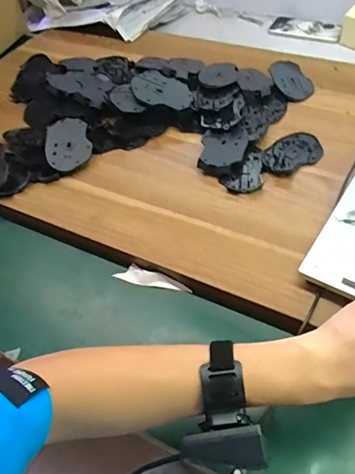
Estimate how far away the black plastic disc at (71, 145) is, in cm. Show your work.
Edges: (67, 117), (67, 173)
Actual span ~ 9.2 cm
Span in the image = 173 - 117 = 56 px
Focal length ~ 420 px
Depth = focal length * actual span / span in the image = 420 * 9.2 / 56 = 69.0 cm
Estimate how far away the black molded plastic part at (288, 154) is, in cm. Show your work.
Edges: (263, 166), (319, 142)
Actual span ~ 9.8 cm
Span in the image = sqrt((319 - 263)**2 + (166 - 142)**2) = 61 px
Depth = focal length * actual span / span in the image = 420 * 9.8 / 61 = 67.5 cm
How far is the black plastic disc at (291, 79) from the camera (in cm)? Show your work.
Edges: (274, 62), (306, 99)
Actual span ~ 9.3 cm
Span in the image = sqrt((306 - 274)**2 + (99 - 62)**2) = 49 px
Depth = focal length * actual span / span in the image = 420 * 9.3 / 49 = 79.7 cm
